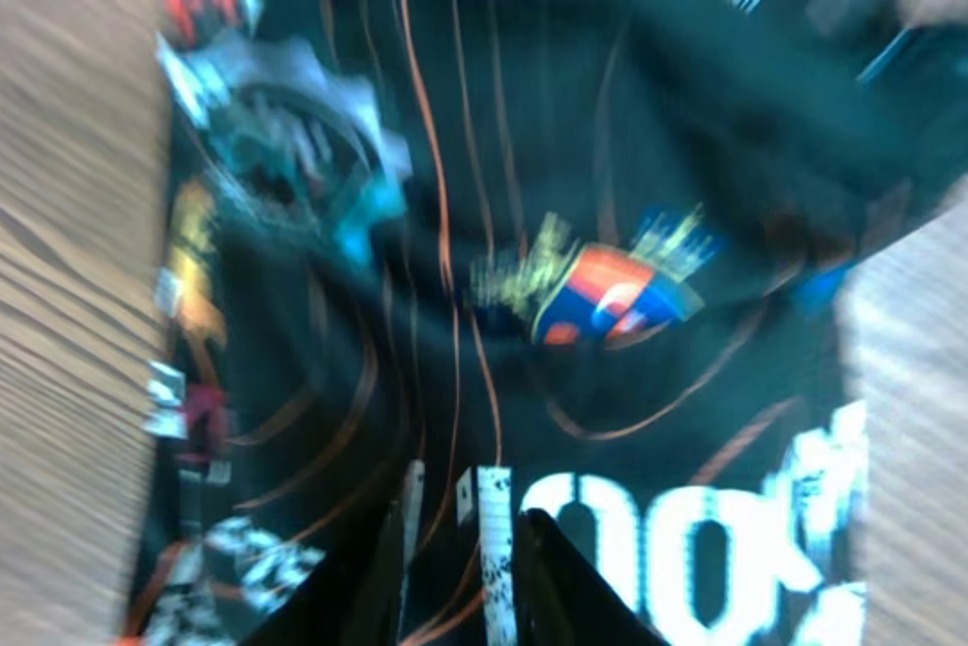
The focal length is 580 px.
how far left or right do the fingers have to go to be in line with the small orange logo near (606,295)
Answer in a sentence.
I'd say 0.046 meters right.
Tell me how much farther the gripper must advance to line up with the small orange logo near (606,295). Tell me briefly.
Estimated 0.097 meters.
